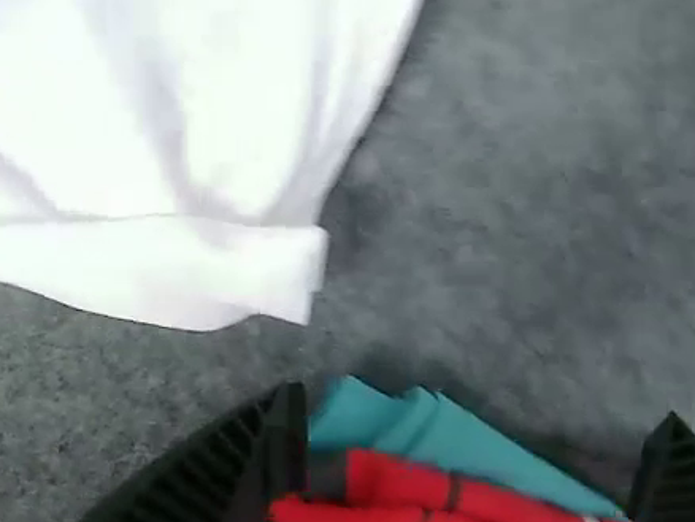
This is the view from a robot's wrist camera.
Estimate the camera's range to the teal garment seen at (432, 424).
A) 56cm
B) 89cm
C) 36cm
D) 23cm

D

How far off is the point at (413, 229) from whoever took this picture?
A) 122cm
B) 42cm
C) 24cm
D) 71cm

C

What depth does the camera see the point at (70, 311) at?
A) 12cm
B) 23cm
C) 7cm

B

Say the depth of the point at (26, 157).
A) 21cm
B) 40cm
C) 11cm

A

